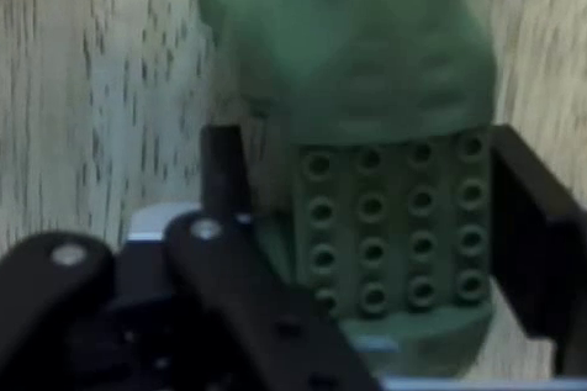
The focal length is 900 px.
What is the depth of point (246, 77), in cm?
14.3
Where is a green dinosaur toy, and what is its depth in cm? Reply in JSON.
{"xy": [336, 3], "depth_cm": 13.0}
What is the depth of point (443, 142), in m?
0.137
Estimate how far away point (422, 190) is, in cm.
13.7
